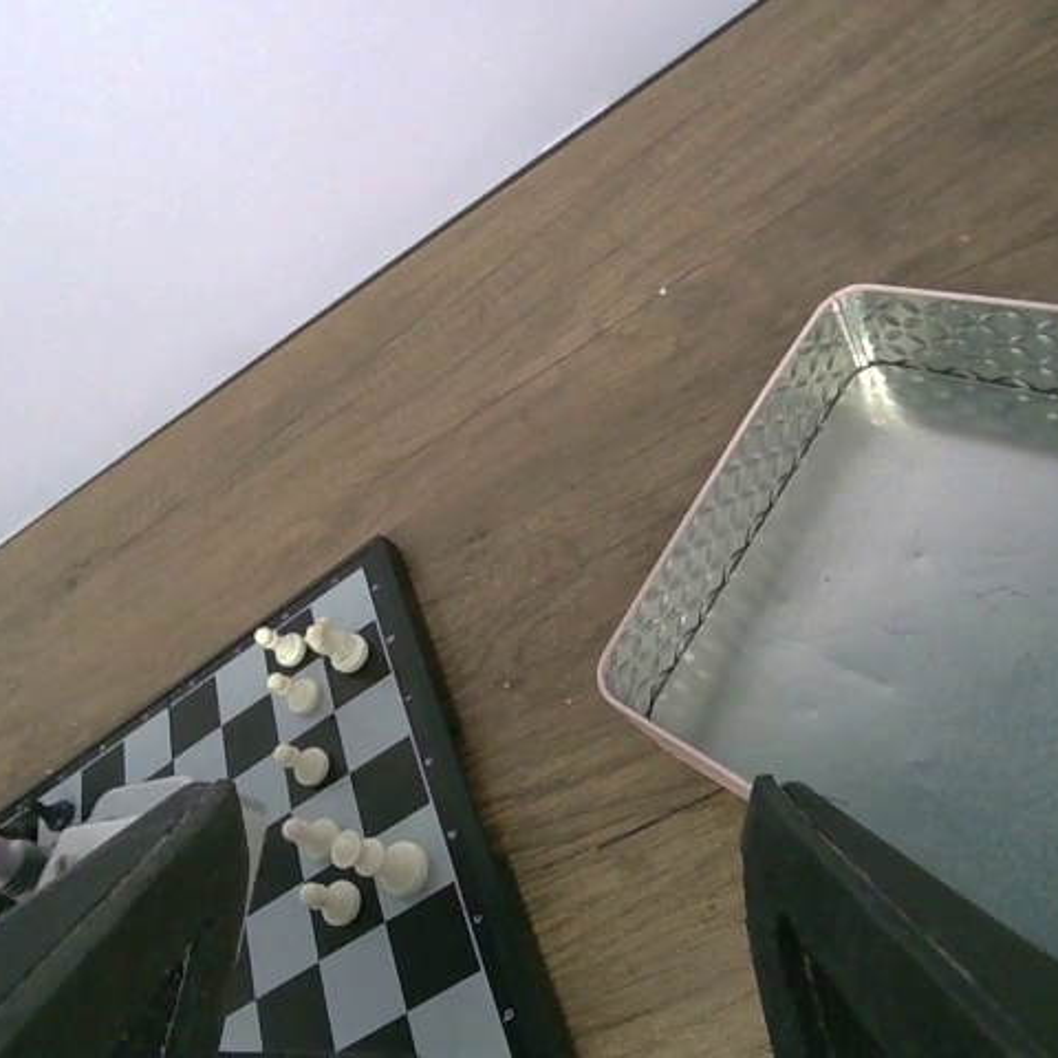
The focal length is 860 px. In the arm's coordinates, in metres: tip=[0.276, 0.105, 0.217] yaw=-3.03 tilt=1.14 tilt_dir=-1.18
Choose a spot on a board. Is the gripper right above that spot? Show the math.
Board: at (435, 970)
Going straight down, the gripper lands at: (882, 1022)
Gap right in the picture: about -0.137 m
Gap up in the picture: about 0.020 m
Picture right, in the arm's axes = (cos(yaw), sin(yaw)) = (cos(-3.03), sin(-3.03)) = (-0.994, -0.111)
Picture up, in the arm's axes = (-sin(yaw), cos(yaw)) = (0.111, -0.994)
Move = gap right * picture right + gap up * picture up = -0.137 * (-0.994, -0.111) + 0.020 * (0.111, -0.994) = (0.138, -0.005) m
Goal = tip + move = (0.276, 0.105) + (0.138, -0.005) = (0.414, 0.100) m
Length of the move = sqrt(0.138^2 + (-0.005)^2) = 0.138 m
Lined up (within 0.02 m)? 0.138 >= 0.02, so no
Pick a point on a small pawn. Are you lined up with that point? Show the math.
Small pawn: at (298, 693)
Going straight down, the gripper lands at: (882, 1022)
Gap right in the picture: about -0.209 m
Gap up in the picture: about 0.138 m
Picture right, in the arm's axes = (cos(yaw), sin(yaw)) = (cos(-3.03), sin(-3.03)) = (-0.994, -0.111)
Picture up, in the arm's axes = (-sin(yaw), cos(yaw)) = (0.111, -0.994)
Move = gap right * picture right + gap up * picture up = -0.209 * (-0.994, -0.111) + 0.138 * (0.111, -0.994) = (0.223, -0.114) m
Goal = tip + move = (0.276, 0.105) + (0.223, -0.114) = (0.499, -0.009) m
Length of the move = sqrt(0.223^2 + (-0.114)^2) = 0.250 m
Lined up (within 0.02 m)? 0.250 >= 0.02, so no
